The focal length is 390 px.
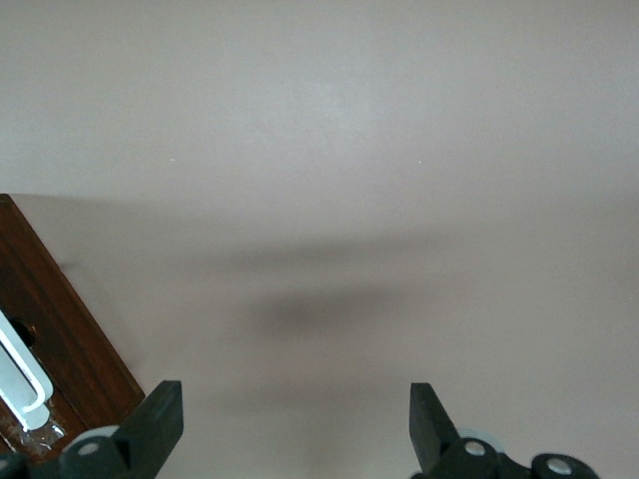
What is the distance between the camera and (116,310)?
57.3 centimetres

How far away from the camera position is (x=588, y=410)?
23.78 inches

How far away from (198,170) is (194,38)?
164mm

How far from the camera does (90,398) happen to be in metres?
0.498

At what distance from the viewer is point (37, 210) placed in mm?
537

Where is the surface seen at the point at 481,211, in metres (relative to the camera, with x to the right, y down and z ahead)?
(0.220, -0.047, 0.533)

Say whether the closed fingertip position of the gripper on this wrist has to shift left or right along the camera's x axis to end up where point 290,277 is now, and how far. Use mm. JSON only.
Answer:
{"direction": "left", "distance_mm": 34}

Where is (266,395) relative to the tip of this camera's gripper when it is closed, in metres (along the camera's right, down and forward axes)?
(-0.076, 0.183, 0.440)

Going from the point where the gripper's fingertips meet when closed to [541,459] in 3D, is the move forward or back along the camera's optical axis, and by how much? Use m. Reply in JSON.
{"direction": "back", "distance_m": 0.060}

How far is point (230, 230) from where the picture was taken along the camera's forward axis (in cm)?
54.2

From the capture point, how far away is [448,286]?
0.559 m

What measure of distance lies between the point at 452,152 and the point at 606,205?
0.750ft

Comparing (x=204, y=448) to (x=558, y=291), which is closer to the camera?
(x=558, y=291)

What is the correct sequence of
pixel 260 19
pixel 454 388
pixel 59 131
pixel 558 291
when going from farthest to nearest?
pixel 454 388 > pixel 558 291 > pixel 59 131 > pixel 260 19

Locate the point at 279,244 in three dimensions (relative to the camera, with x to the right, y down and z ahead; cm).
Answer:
(-6.1, 0.0, 54.7)

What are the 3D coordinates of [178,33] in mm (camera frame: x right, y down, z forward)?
(-181, -266, 484)

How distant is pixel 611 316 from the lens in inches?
22.35

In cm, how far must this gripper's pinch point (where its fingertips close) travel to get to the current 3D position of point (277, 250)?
39.1

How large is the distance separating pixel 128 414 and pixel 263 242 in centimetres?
30.9

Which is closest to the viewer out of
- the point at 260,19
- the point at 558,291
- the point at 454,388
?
the point at 260,19

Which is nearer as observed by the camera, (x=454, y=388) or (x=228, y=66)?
(x=228, y=66)

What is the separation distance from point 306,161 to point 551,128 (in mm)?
327

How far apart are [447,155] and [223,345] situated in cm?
42.3

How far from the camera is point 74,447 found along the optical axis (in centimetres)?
10.8

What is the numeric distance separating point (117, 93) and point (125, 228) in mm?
179

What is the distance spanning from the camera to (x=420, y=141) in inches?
20.15

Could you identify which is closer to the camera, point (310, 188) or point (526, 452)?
point (310, 188)
